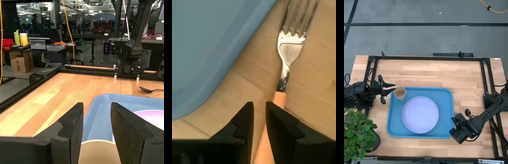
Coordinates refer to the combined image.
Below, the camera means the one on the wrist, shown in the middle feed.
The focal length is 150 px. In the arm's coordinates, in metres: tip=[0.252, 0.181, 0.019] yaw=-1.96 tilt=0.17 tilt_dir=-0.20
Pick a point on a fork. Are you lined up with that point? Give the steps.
Fork: at (286, 50)
Spot straight below the gripper: (259, 96)
Error right in the picture ≈ 0.023 m
Error up in the picture ≈ 0.041 m
Picture right, in the arm's axes = (cos(yaw), sin(yaw)) = (cos(-1.96), sin(-1.96)) = (-0.379, -0.925)
Picture up, in the arm's axes = (-sin(yaw), cos(yaw)) = (0.925, -0.379)
Move = error right * picture right + error up * picture up = 0.023 * (-0.379, -0.925) + 0.041 * (0.925, -0.379) = (0.029, -0.037) m
Goal = tip + move = (0.252, 0.181) + (0.029, -0.037) = (0.281, 0.144) m
Distance to move = sqrt(0.029^2 + (-0.037)^2) = 0.047 m
Lined up (within 0.02 m)? 0.047 >= 0.02, so no
